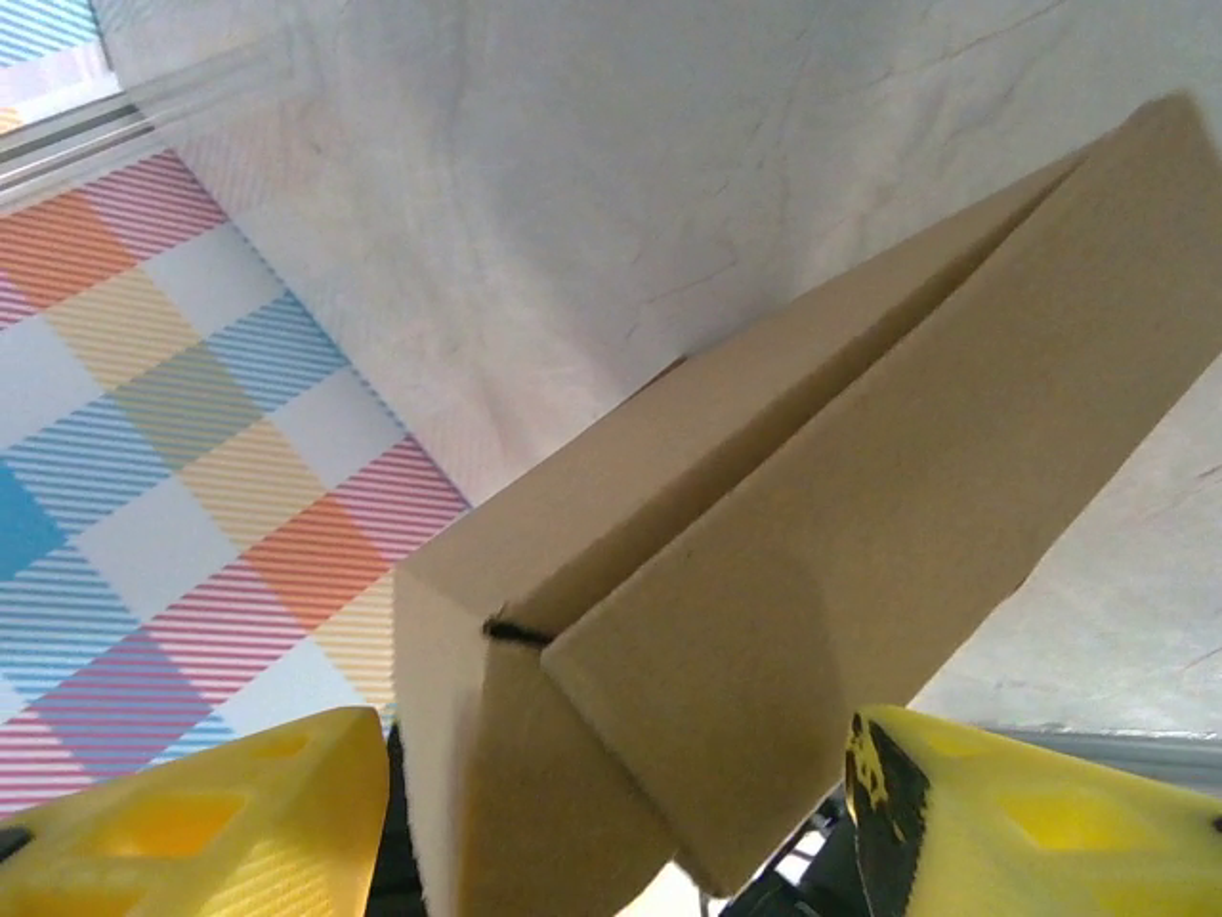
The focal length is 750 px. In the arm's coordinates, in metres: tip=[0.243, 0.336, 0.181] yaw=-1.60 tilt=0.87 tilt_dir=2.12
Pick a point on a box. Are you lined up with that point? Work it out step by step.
Box: at (642, 640)
Going straight down, the gripper lands at: (614, 744)
Error right in the image ≈ -0.003 m
Error up in the image ≈ 0.011 m
Image right, in the arm's axes = (cos(yaw), sin(yaw)) = (cos(-1.60), sin(-1.60)) = (-0.029, -1.000)
Image up, in the arm's axes = (-sin(yaw), cos(yaw)) = (1.000, -0.029)
Move = error right · image right + error up · image up = -0.003 · (-0.029, -1.000) + 0.011 · (1.000, -0.029) = (0.011, 0.003) m
Target = tip + move = (0.243, 0.336) + (0.011, 0.003) = (0.254, 0.339) m
Length of the move = √(0.011² + 0.003²) = 0.011 m
Lined up (within 0.02 m)? 0.011 < 0.02, so yes
